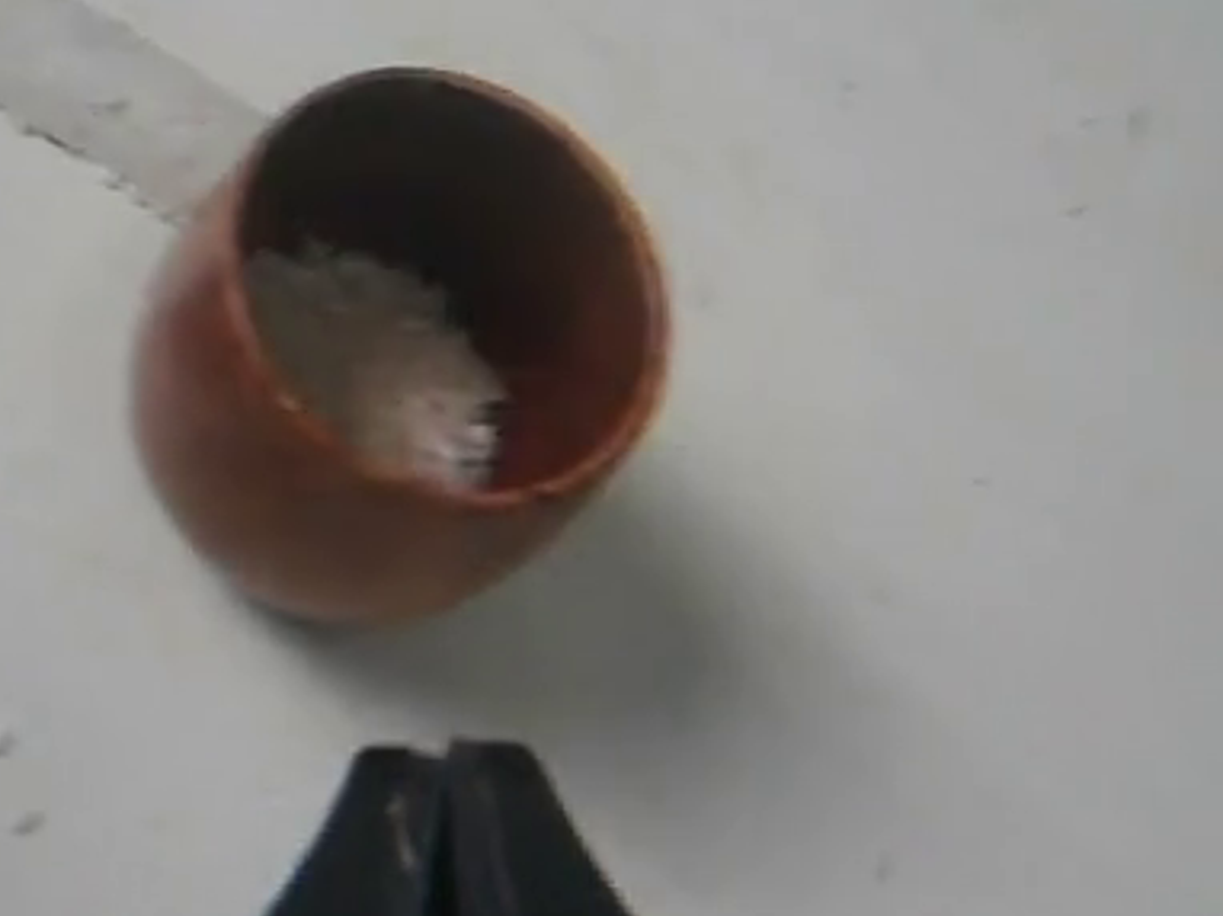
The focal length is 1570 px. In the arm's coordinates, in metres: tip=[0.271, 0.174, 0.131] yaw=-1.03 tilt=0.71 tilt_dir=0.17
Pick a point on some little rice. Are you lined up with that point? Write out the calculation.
Little rice: pixel (372, 360)
Going straight down, the gripper lands at: (157, 886)
Gap right in the image: about 0.027 m
Gap up in the image: about 0.086 m
Image right, in the arm's axes = (cos(yaw), sin(yaw)) = (cos(-1.03), sin(-1.03)) = (0.515, -0.857)
Image up, in the arm's axes = (-sin(yaw), cos(yaw)) = (0.857, 0.515)
Move = gap right * image right + gap up * image up = 0.027 * (0.515, -0.857) + 0.086 * (0.857, 0.515) = (0.088, 0.021) m
Target = tip + move = (0.271, 0.174) + (0.088, 0.021) = (0.359, 0.195) m
Distance to move = sqrt(0.088^2 + 0.021^2) = 0.090 m
Lined up (within 0.02 m)? 0.090 >= 0.02, so no
